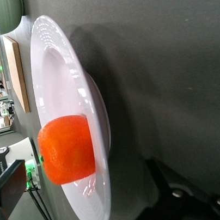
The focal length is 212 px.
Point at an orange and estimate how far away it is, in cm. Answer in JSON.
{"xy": [66, 148], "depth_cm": 18.1}
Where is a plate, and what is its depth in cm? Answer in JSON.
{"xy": [49, 71], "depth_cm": 26.2}
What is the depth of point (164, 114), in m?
0.129
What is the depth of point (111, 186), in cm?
21.9
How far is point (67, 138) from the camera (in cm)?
18.5
